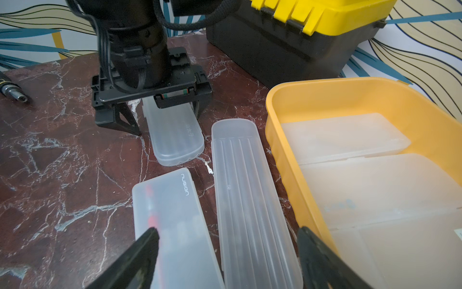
Cam-frame end effector up/down to face the yellow bin near (310,99):
up
TCP to the yellow bin near (310,99) along tool axis:
8 in
the yellow bin near (310,99) left-right relation to gripper:
right
